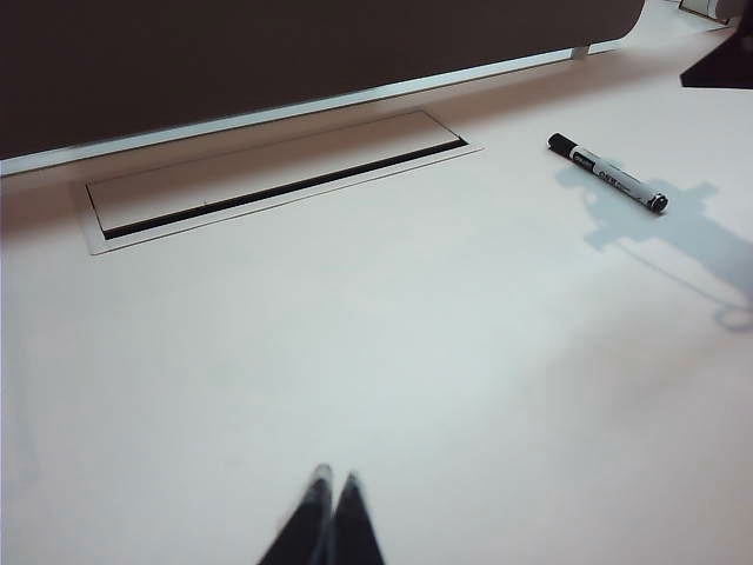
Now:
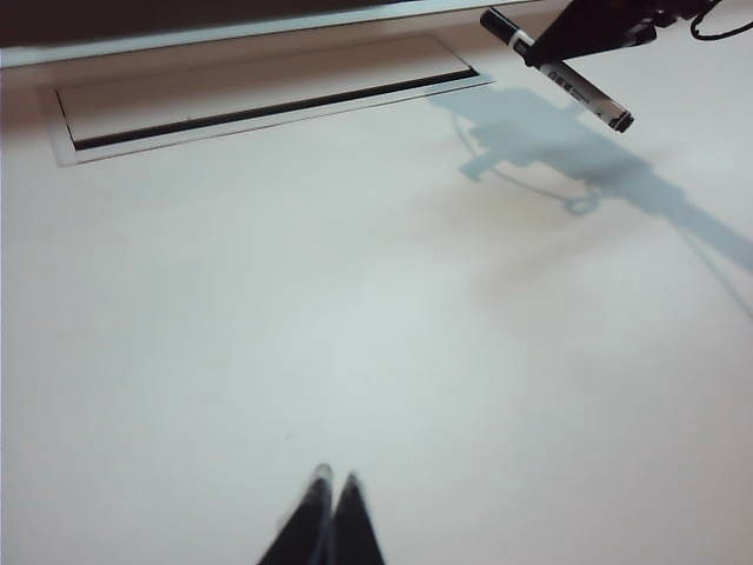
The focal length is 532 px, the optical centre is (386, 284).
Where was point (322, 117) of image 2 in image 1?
[327, 193]
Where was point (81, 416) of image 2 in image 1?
[119, 484]
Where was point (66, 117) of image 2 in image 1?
[96, 209]
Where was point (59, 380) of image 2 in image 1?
[98, 452]
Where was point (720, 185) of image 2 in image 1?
[701, 231]
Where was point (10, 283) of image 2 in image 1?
[51, 364]
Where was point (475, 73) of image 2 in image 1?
[465, 142]
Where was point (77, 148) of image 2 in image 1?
[107, 238]
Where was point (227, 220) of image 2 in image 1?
[244, 294]
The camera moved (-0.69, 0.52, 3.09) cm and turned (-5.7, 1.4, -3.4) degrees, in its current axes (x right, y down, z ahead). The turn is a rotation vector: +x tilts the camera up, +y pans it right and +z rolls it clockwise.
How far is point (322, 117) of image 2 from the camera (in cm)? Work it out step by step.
Match in image 1: (327, 193)
Lens distortion: small
Without the rotation = (327, 193) rotated by (5.7, -1.4, 3.4) degrees = (320, 133)
Disparity in y = 133 - 117 = 16 px
Pixels from centre = 133 - 284 = -151 px
Depth = (focal length * move down - pixels from centre * move ahead) / disparity = (532 * 0.52 - (-151) * 3.09) / 16 = (276.64 - (-466.59)) / 16 = 743.23 / 16 = 46.5 cm
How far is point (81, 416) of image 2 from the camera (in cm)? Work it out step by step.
Match in image 1: (119, 484)
Lens distortion: small
Without the rotation = (119, 484) rotated by (5.7, -1.4, 3.4) degrees = (101, 412)
Disparity in x = 101 - 81 = 20 px
Pixels from centre = 101 - 386 = -285 px
Depth = (focal length * move right - pixels from centre * move ahead) / disparity = (532 * (-0.69) - (-285) * 3.09) / 20 = (-367.08 - (-880.65)) / 20 = 513.57 / 20 = 25.7 cm
